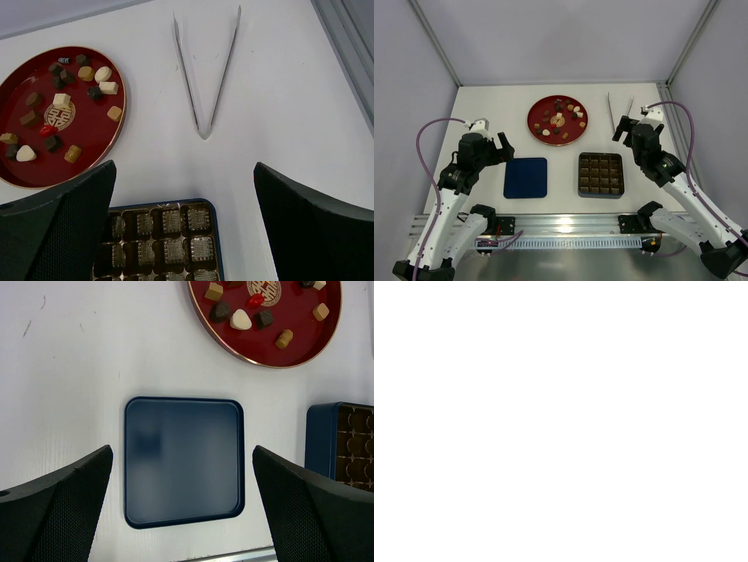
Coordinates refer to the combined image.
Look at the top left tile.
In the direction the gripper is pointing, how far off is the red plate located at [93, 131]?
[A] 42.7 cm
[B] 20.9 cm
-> [B] 20.9 cm
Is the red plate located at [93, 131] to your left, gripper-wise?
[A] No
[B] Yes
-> [B] Yes
